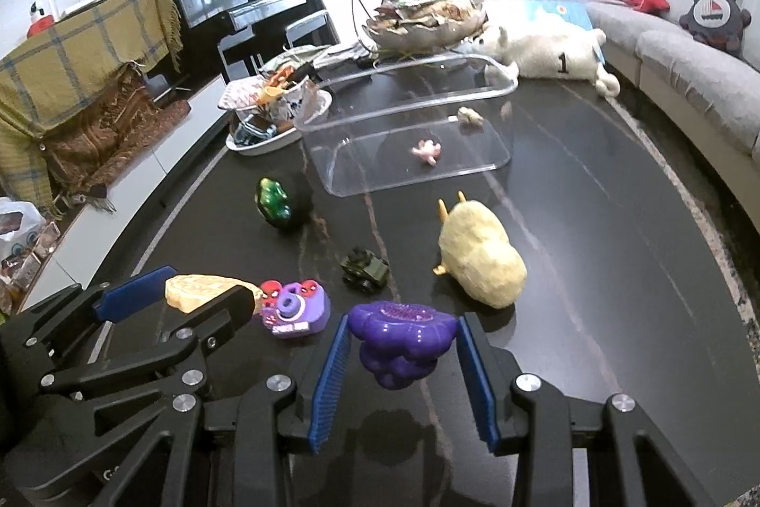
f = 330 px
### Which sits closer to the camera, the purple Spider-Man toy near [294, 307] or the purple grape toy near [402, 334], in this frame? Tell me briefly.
The nearer one is the purple grape toy.

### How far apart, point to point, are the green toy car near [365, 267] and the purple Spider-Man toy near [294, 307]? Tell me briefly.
That's roughly 6.4cm.

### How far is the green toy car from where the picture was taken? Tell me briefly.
I'd say 25.5cm.

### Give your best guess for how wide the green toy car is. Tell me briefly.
Maybe 3.8cm.

